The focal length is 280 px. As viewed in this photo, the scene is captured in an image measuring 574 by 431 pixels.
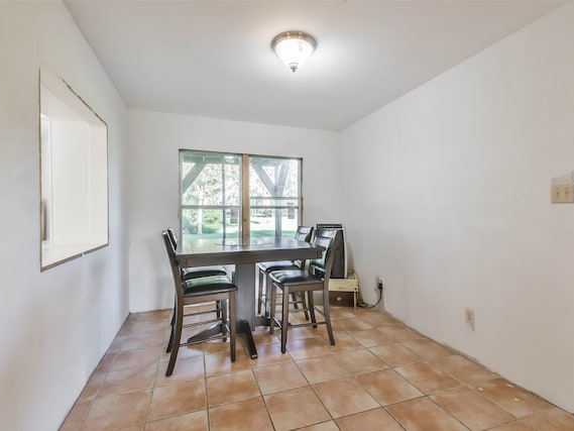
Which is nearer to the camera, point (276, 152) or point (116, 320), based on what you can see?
point (116, 320)

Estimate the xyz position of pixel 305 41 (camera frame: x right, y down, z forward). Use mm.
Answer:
(121, -1142, 1838)

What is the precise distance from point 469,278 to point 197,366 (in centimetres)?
215

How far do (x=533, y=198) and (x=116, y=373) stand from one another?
2.99m

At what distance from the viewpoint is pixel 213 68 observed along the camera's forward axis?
228 centimetres

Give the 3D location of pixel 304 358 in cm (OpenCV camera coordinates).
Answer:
(13, 111, 216)

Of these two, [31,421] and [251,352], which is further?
[251,352]

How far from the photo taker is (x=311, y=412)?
5.16ft

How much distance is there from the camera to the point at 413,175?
2695 millimetres

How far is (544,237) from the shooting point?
1653 mm

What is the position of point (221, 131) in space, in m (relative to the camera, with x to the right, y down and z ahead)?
(-0.82, -1.06, 3.54)

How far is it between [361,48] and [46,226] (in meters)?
2.59

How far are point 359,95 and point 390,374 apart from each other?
8.15 ft

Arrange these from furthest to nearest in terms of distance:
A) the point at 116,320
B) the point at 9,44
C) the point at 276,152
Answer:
the point at 276,152
the point at 116,320
the point at 9,44

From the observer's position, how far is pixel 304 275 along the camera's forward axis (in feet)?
8.17

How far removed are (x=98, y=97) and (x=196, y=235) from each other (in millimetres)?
1810

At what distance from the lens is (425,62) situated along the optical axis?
2.17 meters

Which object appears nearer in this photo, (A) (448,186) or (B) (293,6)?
(B) (293,6)

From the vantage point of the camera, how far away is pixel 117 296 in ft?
8.74

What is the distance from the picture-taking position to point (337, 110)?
10.6 ft

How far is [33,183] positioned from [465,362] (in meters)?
2.91

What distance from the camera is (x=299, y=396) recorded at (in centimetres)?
171

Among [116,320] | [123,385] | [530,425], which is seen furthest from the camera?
[116,320]
